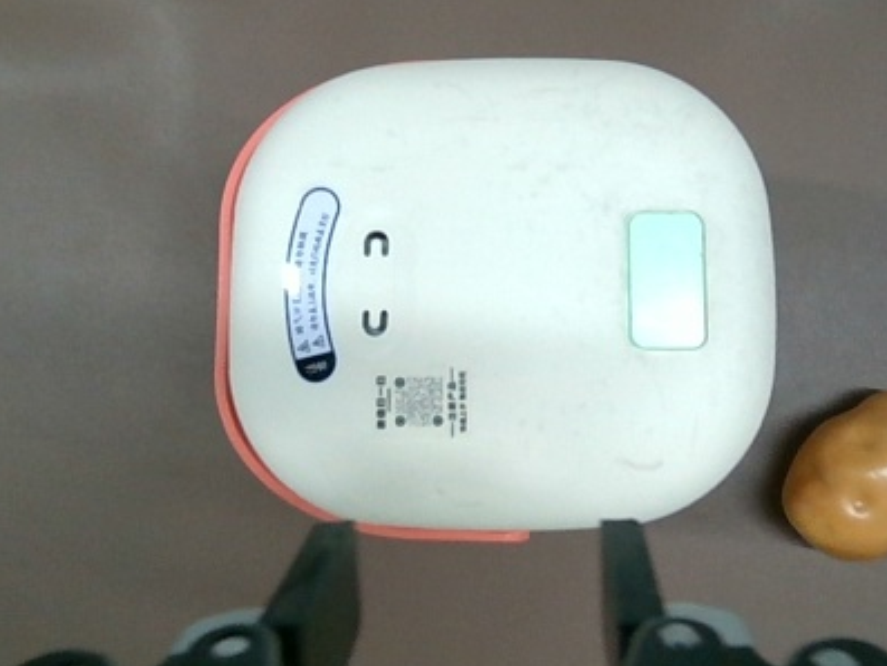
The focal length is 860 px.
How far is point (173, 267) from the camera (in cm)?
48.3
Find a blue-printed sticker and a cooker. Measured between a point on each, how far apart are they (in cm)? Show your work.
Blue-printed sticker: pixel (311, 282), depth ≈ 29.0 cm
Cooker: pixel (499, 302), depth ≈ 28.6 cm
Gap across the image ≈ 6.4 cm
Depth gap = 29.0 - 28.6 = 0.4 cm
Straight-line distance = sqrt(gap across the image^2 + depth gap^2) = sqrt(6.4^2 + 0.4^2) = 6.4 cm
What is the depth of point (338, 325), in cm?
28.8
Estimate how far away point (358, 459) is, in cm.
28.6
